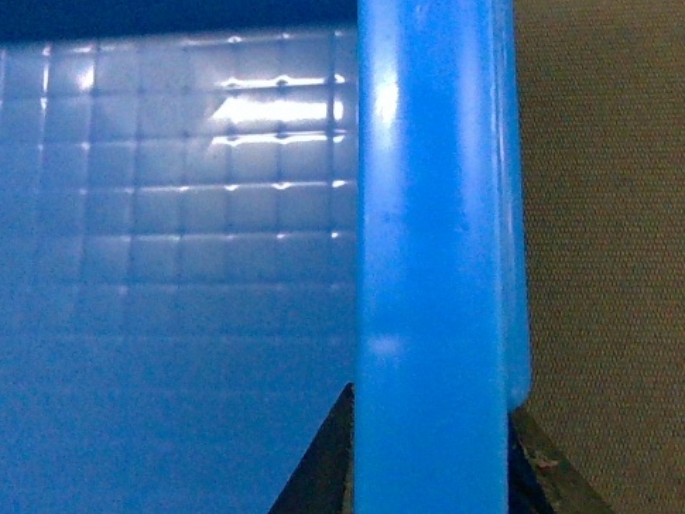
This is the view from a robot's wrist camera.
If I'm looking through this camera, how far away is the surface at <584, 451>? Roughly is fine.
It's about 0.21 meters away.
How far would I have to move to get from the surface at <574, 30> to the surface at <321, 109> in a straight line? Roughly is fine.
It's about 0.11 meters.
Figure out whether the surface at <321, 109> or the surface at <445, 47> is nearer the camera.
Closer: the surface at <445, 47>
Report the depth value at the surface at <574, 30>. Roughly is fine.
I'd say 0.24 meters.
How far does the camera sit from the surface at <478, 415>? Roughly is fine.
Close to 0.06 meters.
